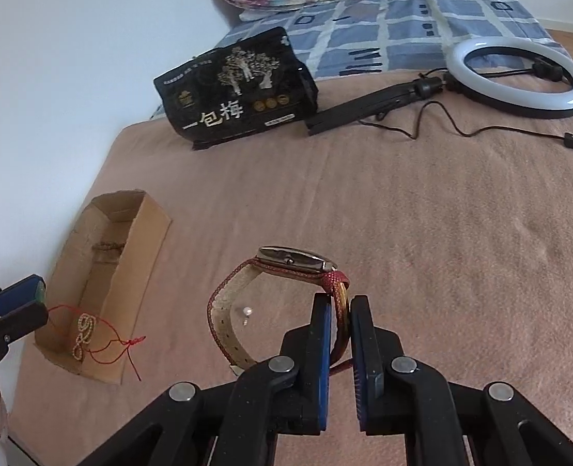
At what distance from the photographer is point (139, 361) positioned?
336 mm

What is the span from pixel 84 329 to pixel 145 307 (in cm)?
13.0

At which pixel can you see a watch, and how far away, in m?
(275, 304), 0.314 m

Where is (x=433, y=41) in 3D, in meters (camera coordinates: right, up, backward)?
(0.292, 0.398, -0.519)

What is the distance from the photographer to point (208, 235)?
15.92 inches

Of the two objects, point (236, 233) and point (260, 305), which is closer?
point (260, 305)

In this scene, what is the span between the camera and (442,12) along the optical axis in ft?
1.931

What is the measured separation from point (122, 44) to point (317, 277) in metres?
0.862

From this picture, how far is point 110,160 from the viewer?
0.652 m

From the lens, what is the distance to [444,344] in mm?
229

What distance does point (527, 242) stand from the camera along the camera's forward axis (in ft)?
0.788

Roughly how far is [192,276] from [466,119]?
0.407m

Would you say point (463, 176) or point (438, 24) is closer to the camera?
point (463, 176)

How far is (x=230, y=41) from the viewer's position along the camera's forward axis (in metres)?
0.928

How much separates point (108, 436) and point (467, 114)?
0.634 metres

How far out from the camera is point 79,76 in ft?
1.847

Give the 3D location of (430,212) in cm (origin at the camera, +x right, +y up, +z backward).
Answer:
(14.7, 2.1, -30.4)

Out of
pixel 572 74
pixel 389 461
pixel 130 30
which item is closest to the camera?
pixel 389 461
